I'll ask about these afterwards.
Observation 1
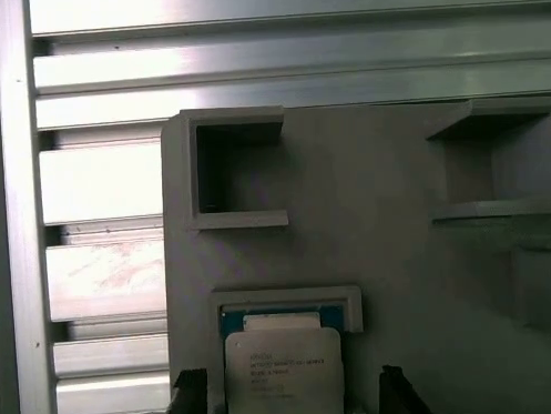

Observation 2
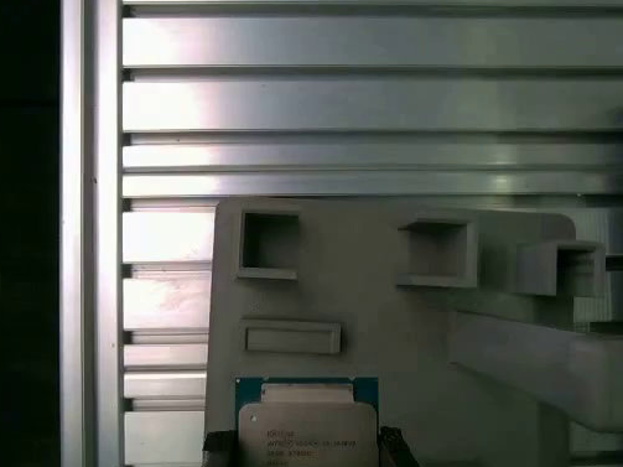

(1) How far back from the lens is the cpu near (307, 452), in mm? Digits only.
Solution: 146
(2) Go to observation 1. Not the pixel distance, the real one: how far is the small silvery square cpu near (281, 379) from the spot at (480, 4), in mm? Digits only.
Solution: 177
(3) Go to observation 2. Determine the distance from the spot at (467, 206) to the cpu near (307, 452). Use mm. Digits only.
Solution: 208
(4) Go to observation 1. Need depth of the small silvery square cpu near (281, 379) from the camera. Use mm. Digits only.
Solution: 160
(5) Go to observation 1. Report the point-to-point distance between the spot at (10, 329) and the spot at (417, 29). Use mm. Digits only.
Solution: 214
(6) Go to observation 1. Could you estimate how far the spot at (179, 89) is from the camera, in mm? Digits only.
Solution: 185
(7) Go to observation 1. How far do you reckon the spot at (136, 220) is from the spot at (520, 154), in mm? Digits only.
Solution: 152
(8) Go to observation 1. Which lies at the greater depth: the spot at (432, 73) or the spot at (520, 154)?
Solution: spot at (432, 73)
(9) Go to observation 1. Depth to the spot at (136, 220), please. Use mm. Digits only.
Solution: 183
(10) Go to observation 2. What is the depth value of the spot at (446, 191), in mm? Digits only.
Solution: 310
